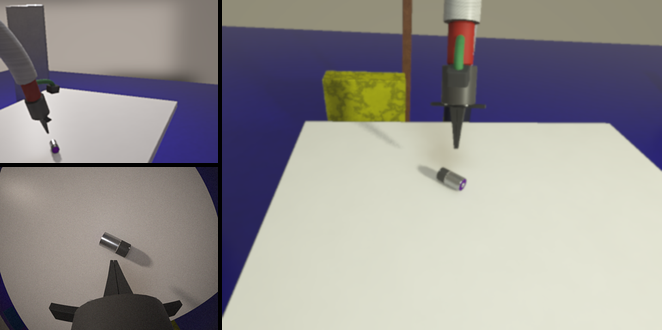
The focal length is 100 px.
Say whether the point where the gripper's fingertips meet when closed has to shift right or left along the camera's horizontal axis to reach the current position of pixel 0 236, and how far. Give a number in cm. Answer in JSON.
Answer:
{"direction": "left", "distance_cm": 39.8}

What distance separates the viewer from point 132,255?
0.628 feet

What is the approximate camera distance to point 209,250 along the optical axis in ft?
0.566

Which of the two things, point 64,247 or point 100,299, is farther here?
point 64,247

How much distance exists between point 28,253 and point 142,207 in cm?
29.0

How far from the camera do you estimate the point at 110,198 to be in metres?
0.188

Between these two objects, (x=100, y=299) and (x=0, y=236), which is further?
(x=0, y=236)

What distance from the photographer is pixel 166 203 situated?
178 mm

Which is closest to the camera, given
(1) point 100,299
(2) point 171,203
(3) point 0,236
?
(1) point 100,299

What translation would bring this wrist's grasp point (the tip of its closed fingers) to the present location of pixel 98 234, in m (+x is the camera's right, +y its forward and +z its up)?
(-0.025, 0.066, 0.043)

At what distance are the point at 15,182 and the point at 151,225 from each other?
1.530 ft

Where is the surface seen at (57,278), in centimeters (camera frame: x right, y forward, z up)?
(-11.9, 21.0, -6.8)

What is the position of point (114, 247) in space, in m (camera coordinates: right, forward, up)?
(0.009, 0.168, 0.001)

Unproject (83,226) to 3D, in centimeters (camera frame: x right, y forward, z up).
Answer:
(-5.0, 19.6, 4.4)

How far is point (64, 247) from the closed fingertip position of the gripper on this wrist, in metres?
0.124

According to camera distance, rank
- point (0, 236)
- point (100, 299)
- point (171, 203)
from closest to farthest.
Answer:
point (100, 299), point (171, 203), point (0, 236)

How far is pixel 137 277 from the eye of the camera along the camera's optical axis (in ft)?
0.635

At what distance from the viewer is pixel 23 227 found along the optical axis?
8.33 inches

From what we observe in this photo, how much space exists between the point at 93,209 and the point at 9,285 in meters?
0.397

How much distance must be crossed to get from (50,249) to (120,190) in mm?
194

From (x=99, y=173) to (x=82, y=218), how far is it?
11.2 cm

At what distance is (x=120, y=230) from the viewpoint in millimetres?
191

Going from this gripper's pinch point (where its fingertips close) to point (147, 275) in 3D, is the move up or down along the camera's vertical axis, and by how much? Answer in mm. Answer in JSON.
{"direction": "down", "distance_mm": 37}

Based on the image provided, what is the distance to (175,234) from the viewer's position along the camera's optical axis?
18.1cm

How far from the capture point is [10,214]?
21.6cm

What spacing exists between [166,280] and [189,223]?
0.135 meters
